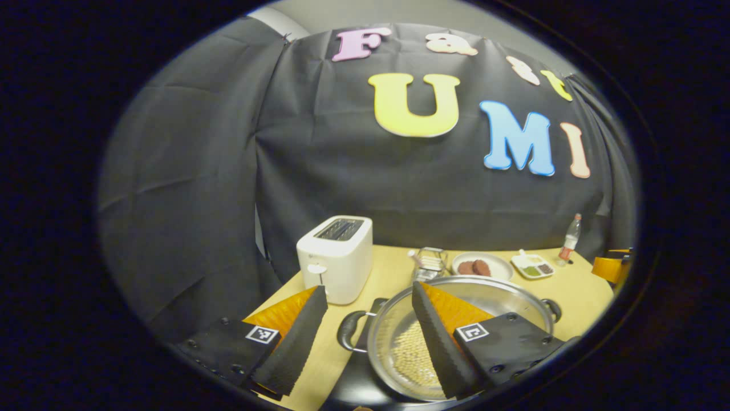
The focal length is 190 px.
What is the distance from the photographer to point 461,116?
53.1cm

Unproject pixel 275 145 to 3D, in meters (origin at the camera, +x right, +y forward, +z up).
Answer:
(-0.379, 0.675, 0.302)

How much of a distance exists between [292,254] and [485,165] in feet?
3.12

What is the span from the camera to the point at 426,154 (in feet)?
1.96

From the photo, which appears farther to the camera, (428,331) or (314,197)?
(314,197)

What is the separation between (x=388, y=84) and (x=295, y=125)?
421 millimetres

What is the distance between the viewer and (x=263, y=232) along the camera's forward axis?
2.646 feet

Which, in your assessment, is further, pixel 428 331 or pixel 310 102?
pixel 310 102

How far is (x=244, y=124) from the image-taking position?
1.922 feet

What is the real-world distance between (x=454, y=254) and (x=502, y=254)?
225 millimetres

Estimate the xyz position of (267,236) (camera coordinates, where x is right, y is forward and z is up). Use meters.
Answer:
(-0.479, 0.807, -0.158)

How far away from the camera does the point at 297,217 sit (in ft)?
2.45

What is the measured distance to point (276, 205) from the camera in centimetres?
73.6

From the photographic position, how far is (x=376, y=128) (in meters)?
0.60

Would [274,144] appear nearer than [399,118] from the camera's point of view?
No

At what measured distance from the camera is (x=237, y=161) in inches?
23.14

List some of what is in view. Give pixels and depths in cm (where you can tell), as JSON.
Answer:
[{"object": "steel pot", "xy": [505, 298]}, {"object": "black induction cooktop", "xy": [352, 383]}, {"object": "white toaster", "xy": [336, 257], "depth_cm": 32.7}]

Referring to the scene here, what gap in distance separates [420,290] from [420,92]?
0.72m
